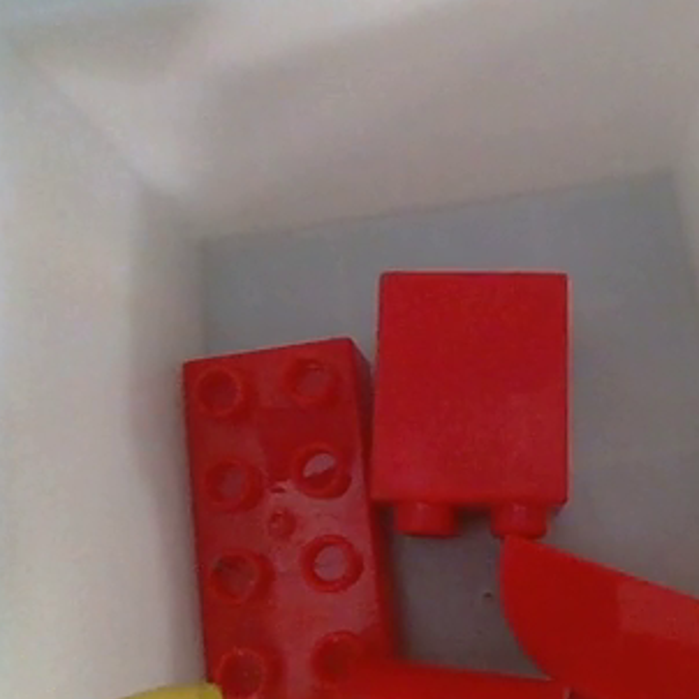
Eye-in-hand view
After mirroring the image top-to-bottom, is the red lego seen at (475,343) on the left or right side?
(a) left (b) right
Answer: b
If this photo were mirrored left to right, would the red lego seen at (475,343) end up on the left half?
(a) yes (b) no
Answer: a
